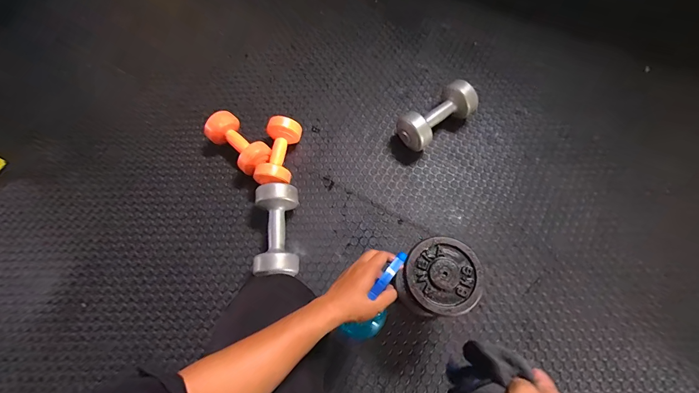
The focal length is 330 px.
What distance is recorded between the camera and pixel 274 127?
79.7 centimetres

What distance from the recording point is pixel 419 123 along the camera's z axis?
30.89 inches

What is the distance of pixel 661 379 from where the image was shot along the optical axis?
2.165ft

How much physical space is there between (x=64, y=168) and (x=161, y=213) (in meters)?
0.28

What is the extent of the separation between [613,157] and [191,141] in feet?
3.58

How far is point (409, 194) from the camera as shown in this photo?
810 mm

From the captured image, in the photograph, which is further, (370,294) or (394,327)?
(394,327)

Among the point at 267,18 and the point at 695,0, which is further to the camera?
the point at 267,18

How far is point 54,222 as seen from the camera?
2.507ft

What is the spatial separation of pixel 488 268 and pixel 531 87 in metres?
0.53

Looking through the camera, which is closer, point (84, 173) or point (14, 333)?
point (14, 333)

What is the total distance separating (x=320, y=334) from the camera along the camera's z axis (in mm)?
451

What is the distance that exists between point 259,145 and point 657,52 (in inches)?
43.08

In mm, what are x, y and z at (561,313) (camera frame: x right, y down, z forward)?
(465, 255, 714)

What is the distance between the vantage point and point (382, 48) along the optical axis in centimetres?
97.4

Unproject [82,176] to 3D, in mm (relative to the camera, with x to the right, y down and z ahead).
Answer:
(-666, -51, 813)

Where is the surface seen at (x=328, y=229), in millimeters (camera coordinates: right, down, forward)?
(-50, 79, 778)

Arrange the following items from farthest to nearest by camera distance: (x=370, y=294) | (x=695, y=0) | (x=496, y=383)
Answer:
1. (x=695, y=0)
2. (x=370, y=294)
3. (x=496, y=383)

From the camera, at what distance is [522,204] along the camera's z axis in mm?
799

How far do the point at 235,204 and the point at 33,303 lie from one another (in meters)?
0.47

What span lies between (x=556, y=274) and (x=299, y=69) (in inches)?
33.20

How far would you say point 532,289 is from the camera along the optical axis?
733 millimetres

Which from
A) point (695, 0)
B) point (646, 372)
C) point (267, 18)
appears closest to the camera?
point (646, 372)
